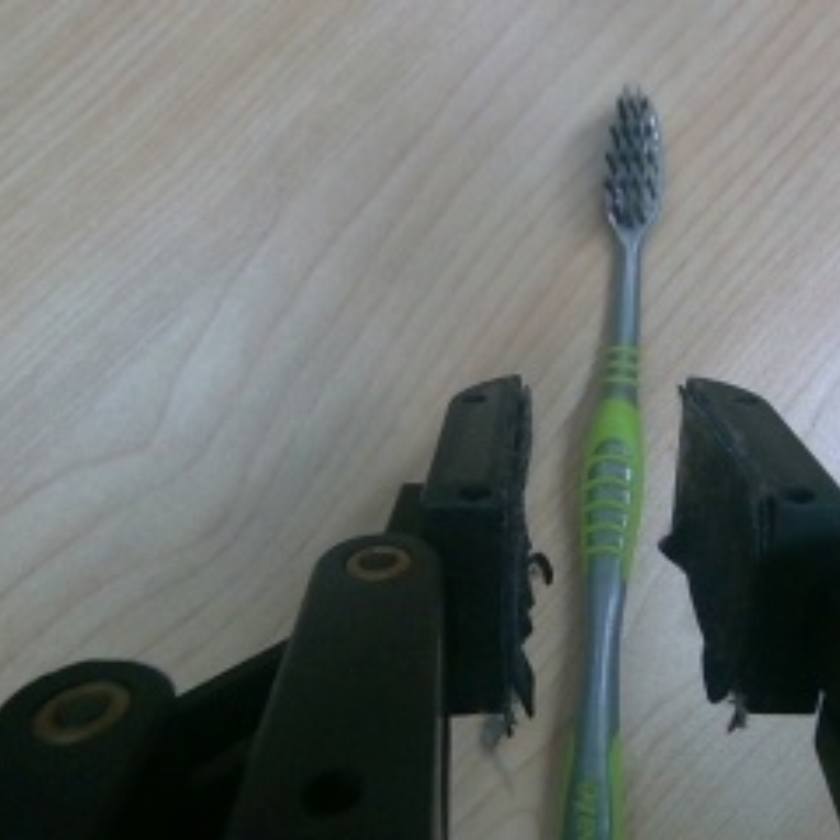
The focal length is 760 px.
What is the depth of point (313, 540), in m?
0.17
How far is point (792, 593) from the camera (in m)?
0.08
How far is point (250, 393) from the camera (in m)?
0.17
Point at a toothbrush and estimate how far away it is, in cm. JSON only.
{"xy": [610, 488], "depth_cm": 16.2}
